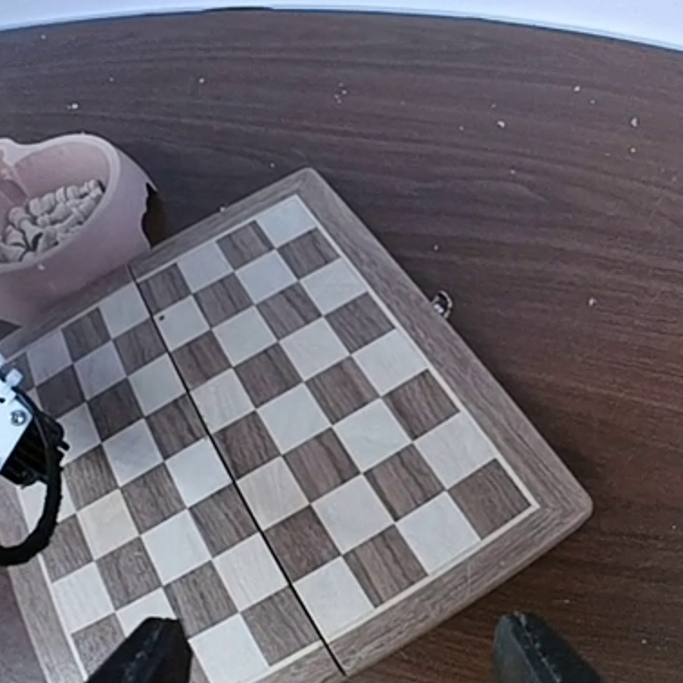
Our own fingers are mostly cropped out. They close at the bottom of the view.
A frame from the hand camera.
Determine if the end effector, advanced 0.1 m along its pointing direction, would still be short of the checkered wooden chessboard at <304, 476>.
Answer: yes
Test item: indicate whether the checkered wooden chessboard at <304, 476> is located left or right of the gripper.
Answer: left
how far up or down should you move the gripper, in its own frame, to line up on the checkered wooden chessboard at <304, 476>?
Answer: down: 0.105 m
